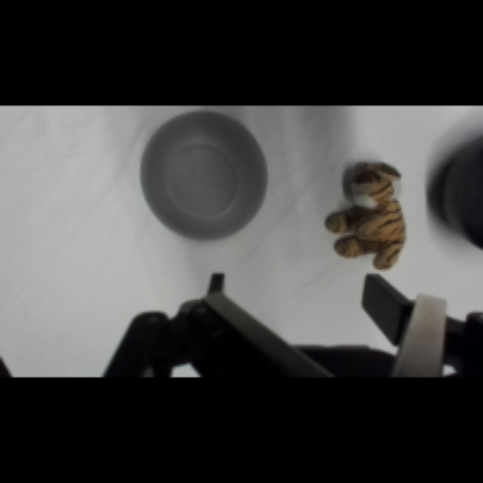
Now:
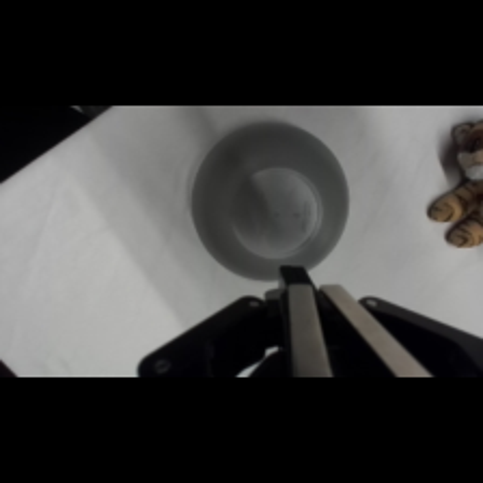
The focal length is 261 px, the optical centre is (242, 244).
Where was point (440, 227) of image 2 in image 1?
[332, 237]
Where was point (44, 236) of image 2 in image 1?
[6, 147]
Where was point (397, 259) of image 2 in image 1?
[296, 253]
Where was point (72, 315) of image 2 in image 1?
[13, 225]
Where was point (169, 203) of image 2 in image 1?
[125, 154]
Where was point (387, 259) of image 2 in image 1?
[288, 251]
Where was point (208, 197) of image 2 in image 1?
[154, 155]
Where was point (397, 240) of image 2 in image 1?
[299, 238]
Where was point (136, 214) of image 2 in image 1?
[95, 154]
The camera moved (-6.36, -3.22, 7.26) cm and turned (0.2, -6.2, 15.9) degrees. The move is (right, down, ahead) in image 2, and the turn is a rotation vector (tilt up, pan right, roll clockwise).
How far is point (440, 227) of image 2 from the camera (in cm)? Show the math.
Same point in image 1: (332, 237)
Lens distortion: small
With the camera's turn undone = (332, 237) rotated by (-0.2, 6.2, -15.9) degrees = (359, 208)
Disparity in x = 359 - 440 = -81 px
Pixels from centre = 359 - 242 = 117 px
Depth = (focal length · move right - pixels from centre · move ahead) / disparity = (261 · (-6.36) - 117 · 7.26) / (-81) = (-1659.96 - 849.42) / (-81) = -2509.38 / (-81) = 31.0 cm
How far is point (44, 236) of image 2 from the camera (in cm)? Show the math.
Same point in image 1: (6, 147)
Lens distortion: small
With the camera's turn undone = (6, 147) rotated by (-0.2, 6.2, -15.9) degrees = (38, 215)
Disparity in y = 215 - 236 = -21 px
Pixels from centre = 215 - 244 = -29 px
Depth = (focal length · move down - pixels from centre · move ahead) / disparity = (261 · (-3.22) - (-29) · 7.26) / (-21) = (-840.42 - (-210.54)) / (-21) = -629.88 / (-21) = 30.0 cm
